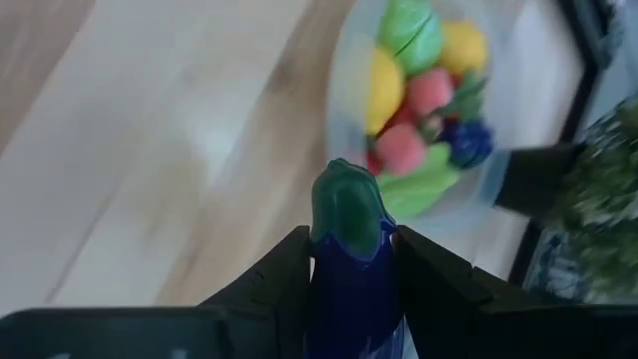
Please give distance of the surface at (212, 68) from the surface at (592, 218). In cm, please.

27.5

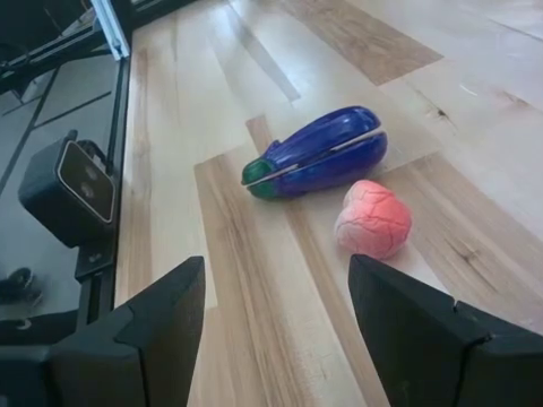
Please give distance of the surface at (164, 381) from the surface at (533, 84). In cm, please.

22.6

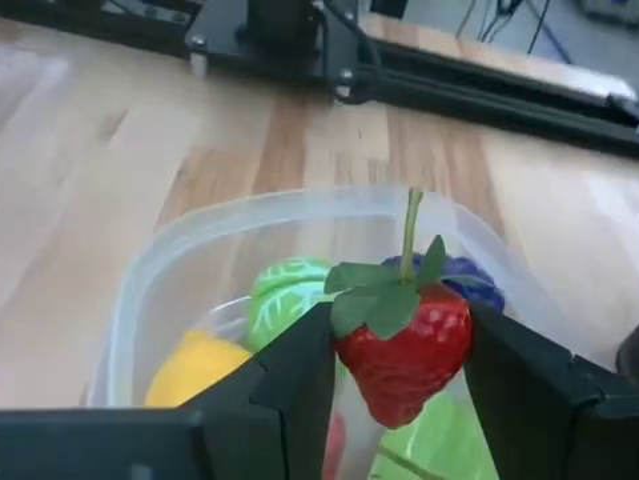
Please give distance of the surface at (527, 342) from the surface at (518, 102). In cm, please.

34.8

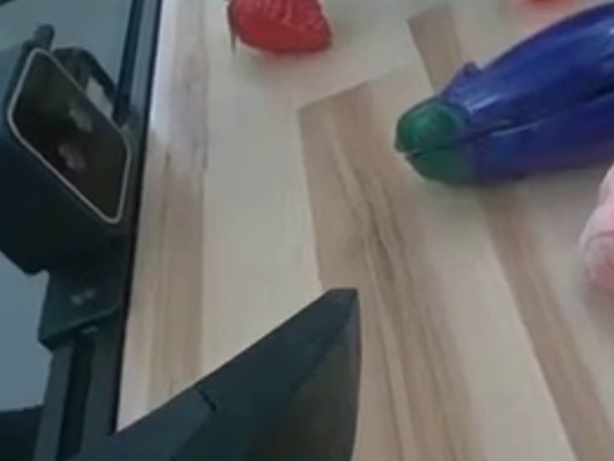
Please give distance of the surface at (584, 184) from the surface at (154, 186). In cm, please.

13.6

